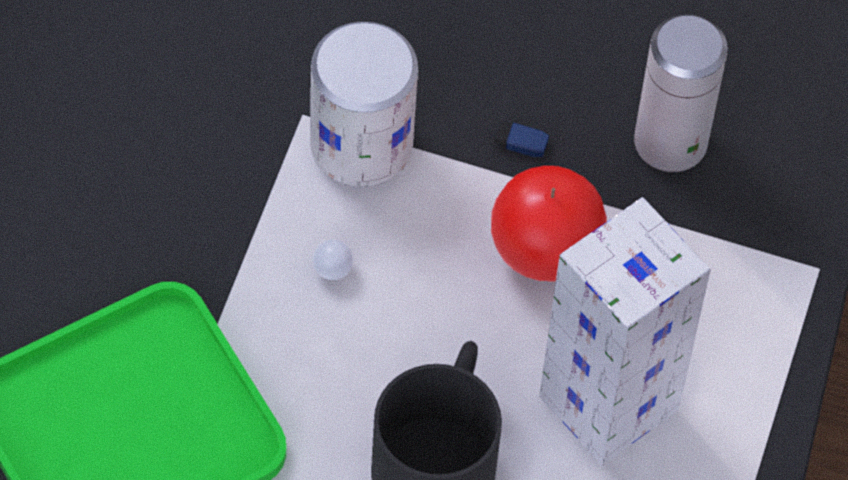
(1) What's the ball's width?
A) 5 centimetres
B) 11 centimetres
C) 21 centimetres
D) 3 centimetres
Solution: D
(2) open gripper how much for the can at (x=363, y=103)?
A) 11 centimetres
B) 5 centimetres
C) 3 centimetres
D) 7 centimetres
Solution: D
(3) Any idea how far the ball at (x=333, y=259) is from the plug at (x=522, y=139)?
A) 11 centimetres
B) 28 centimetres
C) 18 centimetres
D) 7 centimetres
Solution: C
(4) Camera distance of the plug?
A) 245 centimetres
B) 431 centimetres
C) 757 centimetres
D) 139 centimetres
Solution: A
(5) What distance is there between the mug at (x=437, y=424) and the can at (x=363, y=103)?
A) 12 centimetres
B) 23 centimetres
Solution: B
